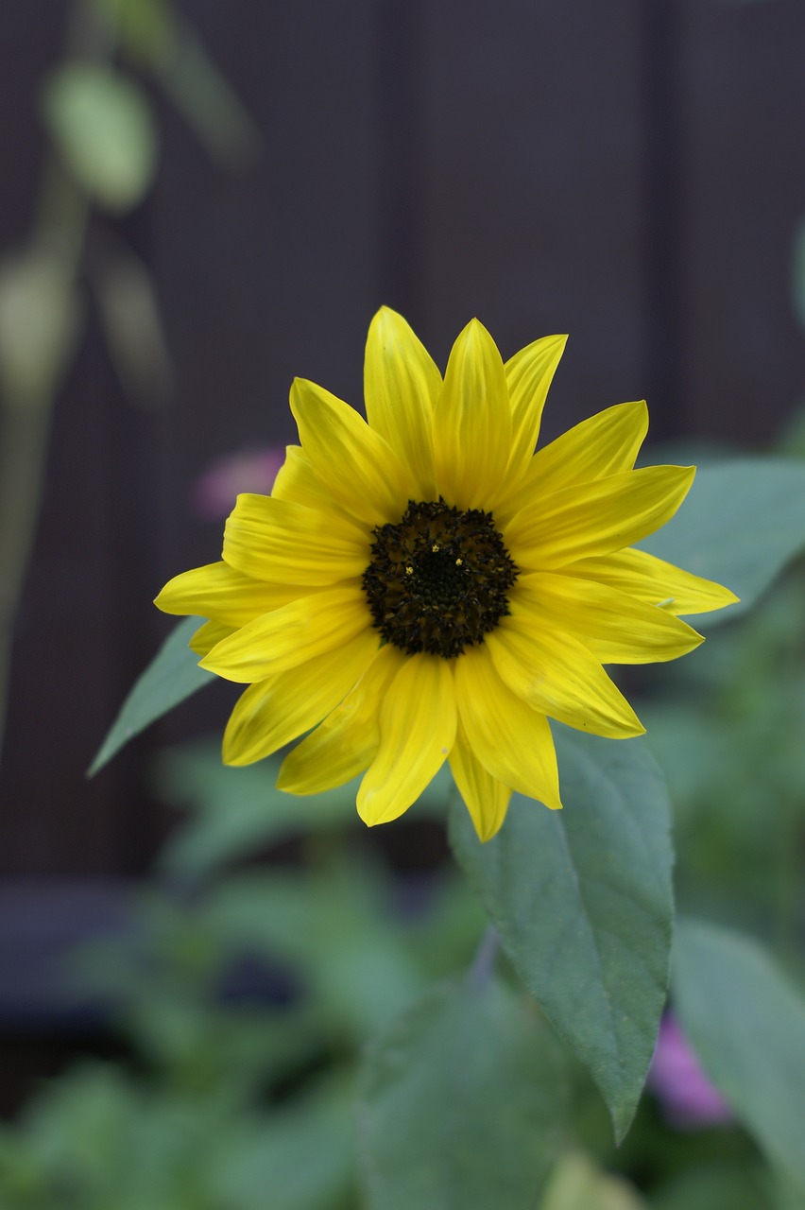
the flower disc florets depth (from camera) ... 35 cm
sensor-to-curled petal @ [472, 422] distance ... 32 cm
the green leaf @ [588, 906] depth (from camera) ... 31 cm
the yellow petal @ [601, 620] observed depth ... 32 cm
camera range to pixel [428, 588] ... 35 cm
pixel [475, 396] depth value ... 32 cm
